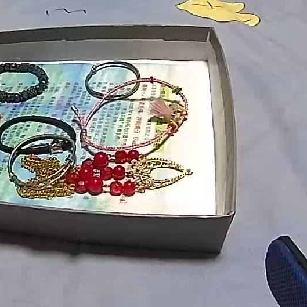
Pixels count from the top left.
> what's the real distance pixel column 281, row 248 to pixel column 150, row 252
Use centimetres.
9.4
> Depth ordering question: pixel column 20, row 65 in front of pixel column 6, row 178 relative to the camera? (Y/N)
N
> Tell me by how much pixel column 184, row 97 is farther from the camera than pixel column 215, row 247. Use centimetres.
9.3
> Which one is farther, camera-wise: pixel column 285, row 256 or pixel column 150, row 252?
pixel column 150, row 252
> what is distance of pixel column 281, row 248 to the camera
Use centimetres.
10.0
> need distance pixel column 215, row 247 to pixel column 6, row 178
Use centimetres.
13.9
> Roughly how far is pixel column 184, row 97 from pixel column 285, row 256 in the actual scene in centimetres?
19.1
